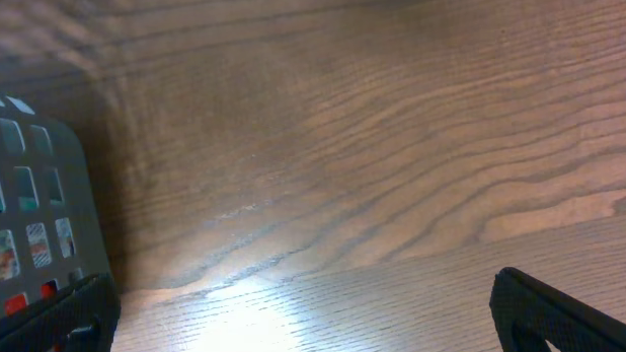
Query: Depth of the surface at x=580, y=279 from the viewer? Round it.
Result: 25 cm
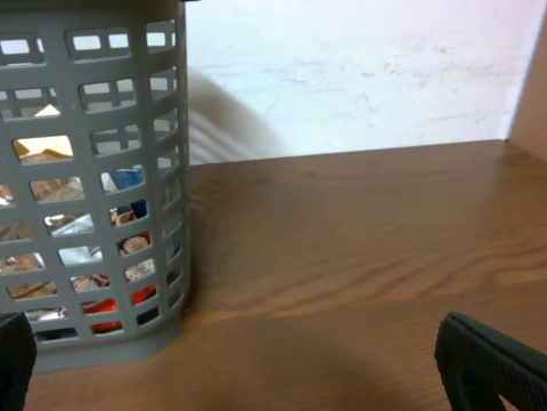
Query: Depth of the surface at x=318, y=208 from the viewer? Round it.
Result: 49 cm
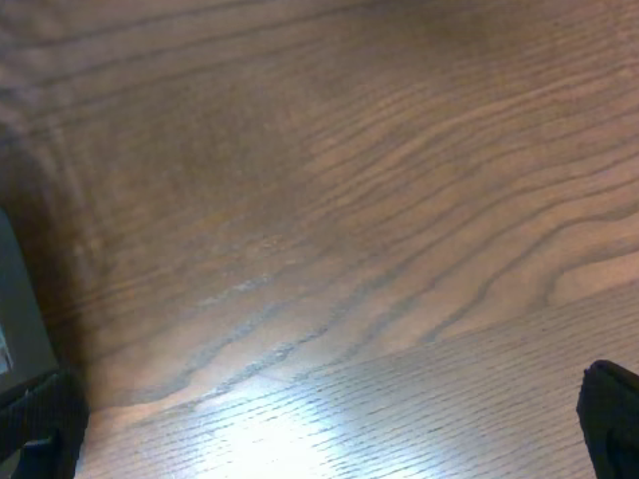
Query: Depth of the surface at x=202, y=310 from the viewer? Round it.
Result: 27 cm
